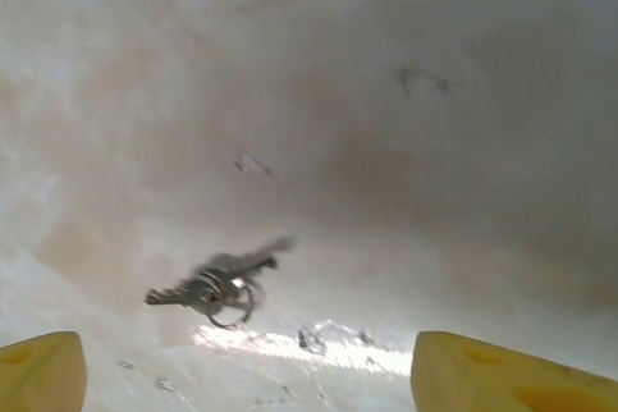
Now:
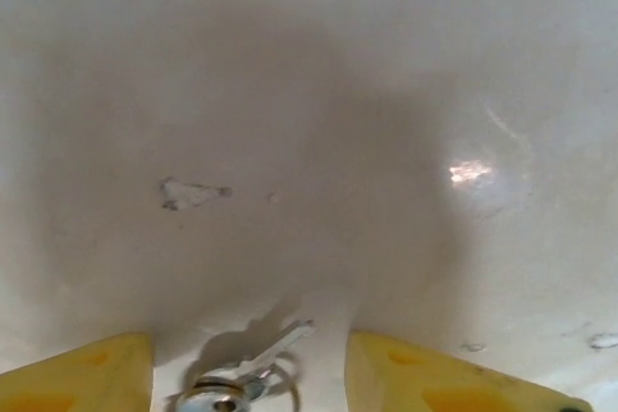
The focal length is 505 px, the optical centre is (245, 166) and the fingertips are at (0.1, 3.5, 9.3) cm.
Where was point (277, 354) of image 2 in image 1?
[250, 278]
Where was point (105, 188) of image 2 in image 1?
[213, 142]
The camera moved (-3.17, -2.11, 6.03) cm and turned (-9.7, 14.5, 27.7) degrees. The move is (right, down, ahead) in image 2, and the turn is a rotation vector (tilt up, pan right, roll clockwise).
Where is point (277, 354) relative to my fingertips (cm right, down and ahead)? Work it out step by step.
In image 1: (250, 278)
Lens distortion: small
Corrected for the turn = (250, 278) rotated by (9.7, -14.5, -27.7) degrees = (158, 210)
Parallax in y = 210 - 354 = -144 px
Pixels from centre = 210 - 166 = 44 px
Depth = (focal length * move down - pixels from centre * move ahead) / parallax = (505 * (-2.11) - 44 * 6.03) / (-144) = (-1065.55 - 265.32) / (-144) = -1330.87 / (-144) = 9.2 cm
Right of the camera = (x - centre x) * depth / focal length = (277 - 245) * 9.2 / 505 = 0.6 cm
Down from the camera = (y - centre y) * depth / focal length = (354 - 166) * 9.2 / 505 = 3.4 cm
From the fingertips = (right, down, depth) - fingertips = (0.6, 3.4, 9.2) - (0.1, 3.5, 9.3) = (0.5, -0.1, -0.1) cm
Between the fingers? yes
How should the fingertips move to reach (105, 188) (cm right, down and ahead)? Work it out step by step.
In image 1: (213, 142)
Lens distortion: small
Corrected for the turn = (213, 142) rotated by (9.7, -14.5, -27.7) degrees = (53, 105)
Parallax in y = 105 - 188 = -83 px
Pixels from centre = 105 - 166 = -61 px
Depth = (focal length * move down - pixels from centre * move ahead) / parallax = (505 * (-2.11) - (-61) * 6.03) / (-83) = (-1065.55 - (-367.83)) / (-83) = -697.72 / (-83) = 8.4 cm
Right of the camera = (x - centre x) * depth / focal length = (105 - 245) * 8.4 / 505 = -2.3 cm
Down from the camera = (y - centre y) * depth / focal length = (188 - 166) * 8.4 / 505 = 0.4 cm
From the fingertips = (right, down, depth) - fingertips = (-2.3, 0.4, 8.4) - (0.1, 3.5, 9.3) = (-2.4, -3.1, -0.9) cm
Between the fingers? no
